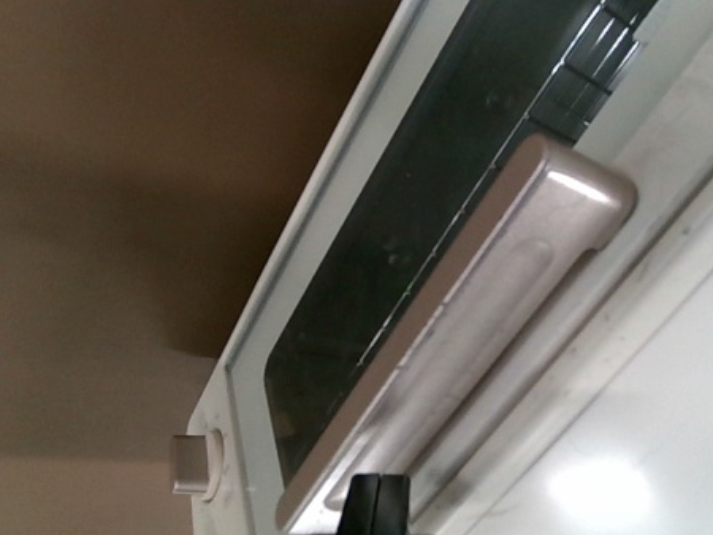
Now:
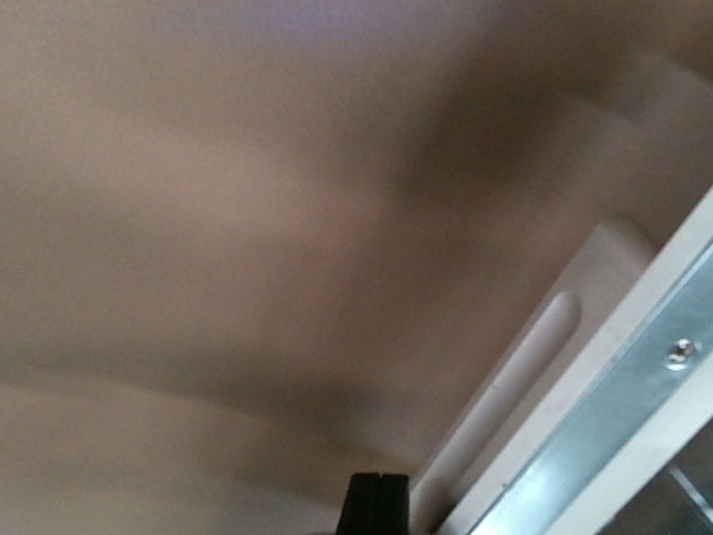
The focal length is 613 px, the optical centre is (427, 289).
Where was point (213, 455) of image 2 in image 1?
out of view
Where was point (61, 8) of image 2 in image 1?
out of view
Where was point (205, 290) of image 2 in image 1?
out of view
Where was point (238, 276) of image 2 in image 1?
out of view
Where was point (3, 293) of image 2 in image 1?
out of view
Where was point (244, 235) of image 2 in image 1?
out of view
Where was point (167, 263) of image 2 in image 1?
out of view
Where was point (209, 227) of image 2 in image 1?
out of view
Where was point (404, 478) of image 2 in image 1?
on the gripper
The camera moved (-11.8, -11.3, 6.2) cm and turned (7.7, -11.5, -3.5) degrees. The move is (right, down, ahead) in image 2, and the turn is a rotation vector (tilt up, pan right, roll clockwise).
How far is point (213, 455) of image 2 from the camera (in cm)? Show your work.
Match in image 1: out of view, so can't triangulate
Estimated depth ≈ 19.7 cm
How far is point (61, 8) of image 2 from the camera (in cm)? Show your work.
Match in image 1: out of view, so can't triangulate
Estimated depth ≈ 12.0 cm
